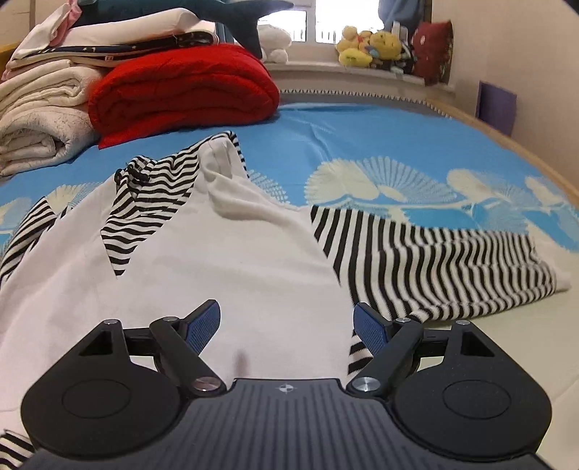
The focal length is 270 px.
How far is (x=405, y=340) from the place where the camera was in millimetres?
77

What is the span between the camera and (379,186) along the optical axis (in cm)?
45.4

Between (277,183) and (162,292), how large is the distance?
0.28 meters

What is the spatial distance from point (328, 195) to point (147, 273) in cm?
29.6

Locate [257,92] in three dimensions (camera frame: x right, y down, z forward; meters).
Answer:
(-0.076, -0.413, 0.670)

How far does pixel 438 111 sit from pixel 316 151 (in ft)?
2.88

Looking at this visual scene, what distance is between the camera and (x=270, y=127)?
2.334ft

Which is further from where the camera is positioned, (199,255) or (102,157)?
(102,157)

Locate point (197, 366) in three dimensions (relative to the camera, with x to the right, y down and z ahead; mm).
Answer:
(-23, 33, 65)

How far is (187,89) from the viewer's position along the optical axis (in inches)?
24.63

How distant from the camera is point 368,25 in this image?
1.50 m

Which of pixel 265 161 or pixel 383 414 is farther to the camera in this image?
pixel 265 161

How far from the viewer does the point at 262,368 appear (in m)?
0.20

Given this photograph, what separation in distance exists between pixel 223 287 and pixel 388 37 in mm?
1458

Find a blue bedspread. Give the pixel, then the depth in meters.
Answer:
(380,137), 0.660 meters

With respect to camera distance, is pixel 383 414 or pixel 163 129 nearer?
pixel 383 414

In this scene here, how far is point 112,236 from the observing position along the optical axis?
0.31 metres

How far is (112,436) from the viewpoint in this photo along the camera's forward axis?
0.113 feet
